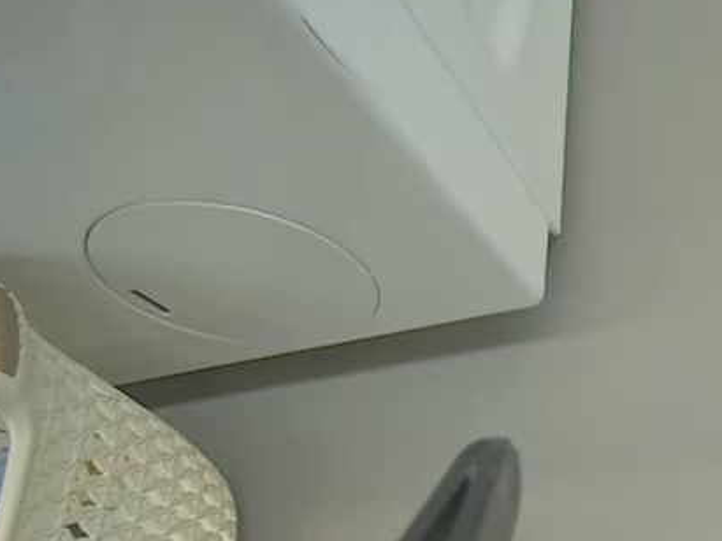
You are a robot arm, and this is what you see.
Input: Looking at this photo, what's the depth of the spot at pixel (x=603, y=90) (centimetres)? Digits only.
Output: 52
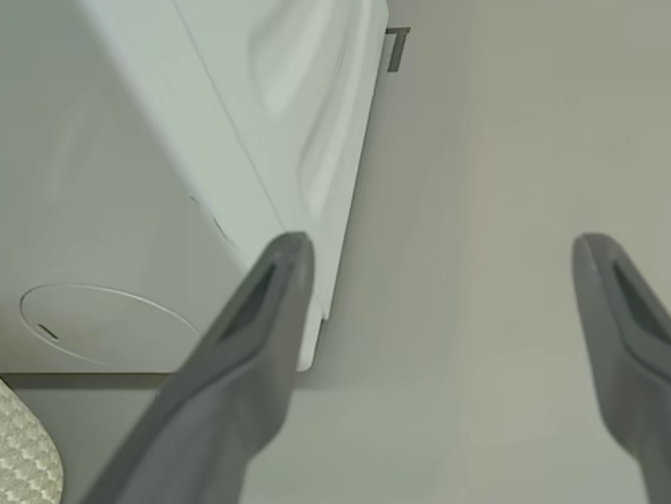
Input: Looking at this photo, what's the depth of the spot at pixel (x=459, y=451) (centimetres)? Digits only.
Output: 44
